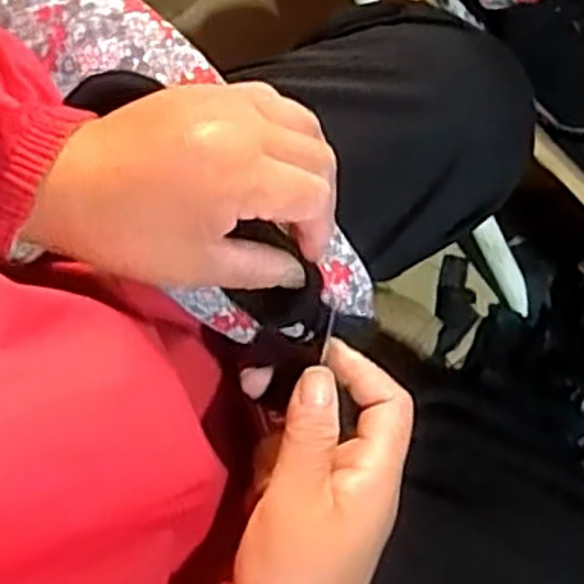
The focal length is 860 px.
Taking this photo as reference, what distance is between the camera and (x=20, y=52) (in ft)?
1.186

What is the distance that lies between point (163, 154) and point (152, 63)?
97mm

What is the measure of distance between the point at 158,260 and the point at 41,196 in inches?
2.05

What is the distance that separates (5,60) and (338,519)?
0.230 m

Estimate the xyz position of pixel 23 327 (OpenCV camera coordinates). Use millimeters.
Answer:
(-96, 11, 333)

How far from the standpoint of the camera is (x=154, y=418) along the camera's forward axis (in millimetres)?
336

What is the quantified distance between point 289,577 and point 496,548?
0.204 metres

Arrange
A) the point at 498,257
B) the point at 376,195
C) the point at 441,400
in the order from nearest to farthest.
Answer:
the point at 376,195, the point at 441,400, the point at 498,257

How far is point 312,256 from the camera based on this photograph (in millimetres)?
399

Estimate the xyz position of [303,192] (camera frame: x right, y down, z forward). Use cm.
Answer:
(0.5, -4.2, 35.5)

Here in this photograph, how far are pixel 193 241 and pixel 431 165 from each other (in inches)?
6.65

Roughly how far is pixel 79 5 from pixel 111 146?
0.339 feet

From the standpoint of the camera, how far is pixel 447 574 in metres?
0.517

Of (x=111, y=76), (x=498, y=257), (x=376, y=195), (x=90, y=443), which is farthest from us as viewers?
(x=498, y=257)

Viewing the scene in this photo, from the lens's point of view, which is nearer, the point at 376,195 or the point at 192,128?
the point at 192,128

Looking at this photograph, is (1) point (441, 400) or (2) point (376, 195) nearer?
(2) point (376, 195)

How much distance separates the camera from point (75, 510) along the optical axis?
1.003 feet

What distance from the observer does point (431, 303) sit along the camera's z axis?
85.4 centimetres

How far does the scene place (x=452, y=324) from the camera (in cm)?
85.6

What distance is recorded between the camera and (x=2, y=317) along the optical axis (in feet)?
1.084

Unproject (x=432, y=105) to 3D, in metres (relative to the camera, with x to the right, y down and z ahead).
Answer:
(0.077, -0.102, 0.456)

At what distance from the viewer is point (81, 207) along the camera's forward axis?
0.351 m

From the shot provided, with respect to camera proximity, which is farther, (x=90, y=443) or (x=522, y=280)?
(x=522, y=280)
